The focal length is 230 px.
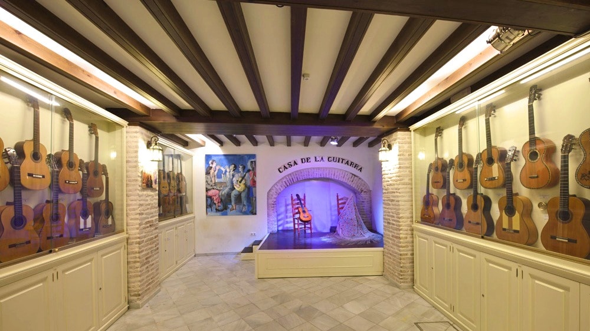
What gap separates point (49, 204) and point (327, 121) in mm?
3753

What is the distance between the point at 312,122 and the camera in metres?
4.07

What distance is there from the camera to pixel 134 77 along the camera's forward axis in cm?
264

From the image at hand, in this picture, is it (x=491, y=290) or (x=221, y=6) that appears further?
(x=491, y=290)

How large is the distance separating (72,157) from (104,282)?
5.56 ft

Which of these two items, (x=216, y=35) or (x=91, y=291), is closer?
(x=216, y=35)

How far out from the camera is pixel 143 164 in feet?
12.6

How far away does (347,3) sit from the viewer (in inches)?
50.4

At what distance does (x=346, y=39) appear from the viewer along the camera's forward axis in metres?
1.95

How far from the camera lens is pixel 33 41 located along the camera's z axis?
6.61 feet

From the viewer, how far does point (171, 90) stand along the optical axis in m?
2.88

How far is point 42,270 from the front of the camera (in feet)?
7.32

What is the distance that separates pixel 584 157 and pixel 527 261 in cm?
100

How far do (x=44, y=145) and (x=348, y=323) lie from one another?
414 centimetres

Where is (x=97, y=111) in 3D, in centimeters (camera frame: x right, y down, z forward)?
(-257, -71, 303)

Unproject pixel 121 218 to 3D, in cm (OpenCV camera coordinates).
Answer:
(-267, 82, 357)

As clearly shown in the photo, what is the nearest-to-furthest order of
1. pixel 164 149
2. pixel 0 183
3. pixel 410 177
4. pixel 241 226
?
pixel 0 183
pixel 410 177
pixel 164 149
pixel 241 226

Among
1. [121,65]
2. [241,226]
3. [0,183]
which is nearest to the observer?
[0,183]

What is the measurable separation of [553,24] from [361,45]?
1243mm

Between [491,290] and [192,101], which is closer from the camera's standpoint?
[491,290]

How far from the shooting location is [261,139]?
21.6ft

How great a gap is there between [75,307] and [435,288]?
468cm

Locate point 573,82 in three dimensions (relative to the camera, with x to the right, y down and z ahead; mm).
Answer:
(2268, -674, 1888)
